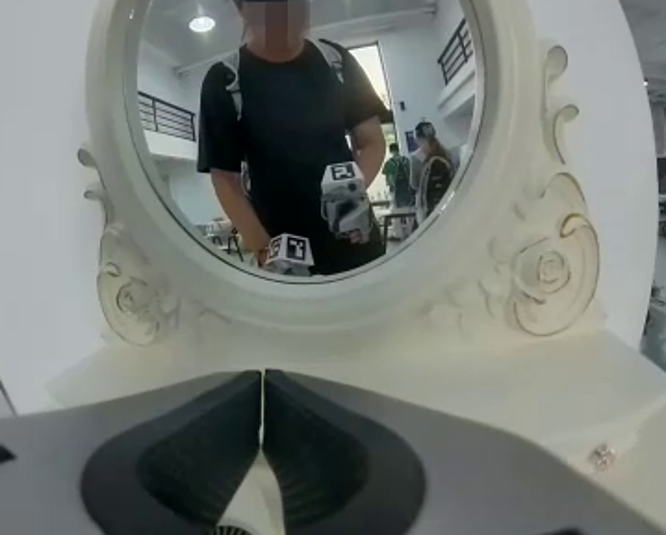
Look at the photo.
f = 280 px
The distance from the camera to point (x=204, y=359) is 34.9 centimeters.
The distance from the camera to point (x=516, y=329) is 30.1 centimeters.
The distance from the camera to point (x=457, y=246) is 27.9 centimeters.
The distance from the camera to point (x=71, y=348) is 39.1 centimeters.
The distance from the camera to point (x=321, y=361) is 33.0 centimeters.
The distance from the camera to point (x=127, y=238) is 30.7 centimeters.
